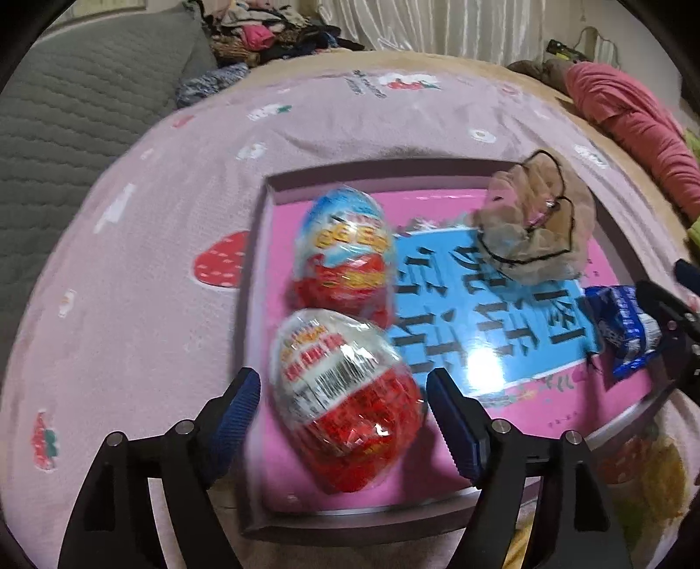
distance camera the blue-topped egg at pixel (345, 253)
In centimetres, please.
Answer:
11.8 cm
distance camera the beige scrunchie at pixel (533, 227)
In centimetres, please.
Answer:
14.3 cm
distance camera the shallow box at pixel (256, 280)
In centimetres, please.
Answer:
15.7 cm
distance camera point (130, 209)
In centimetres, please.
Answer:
24.3 cm
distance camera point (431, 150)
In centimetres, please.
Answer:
22.3 cm
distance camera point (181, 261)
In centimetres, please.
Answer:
18.8 cm
